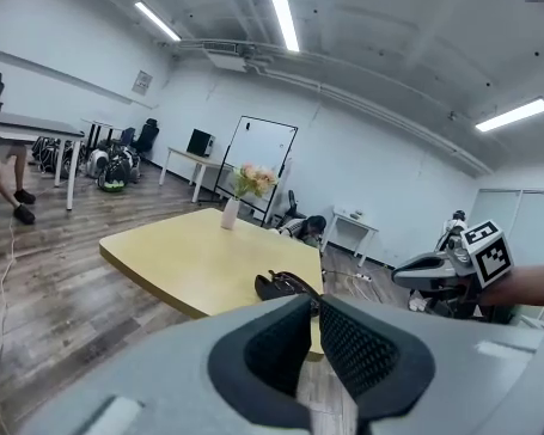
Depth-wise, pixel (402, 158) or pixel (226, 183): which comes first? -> Pixel (402, 158) is closer to the camera.
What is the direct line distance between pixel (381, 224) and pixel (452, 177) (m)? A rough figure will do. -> approx 2.0 metres
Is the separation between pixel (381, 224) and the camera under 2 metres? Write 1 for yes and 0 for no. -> 0
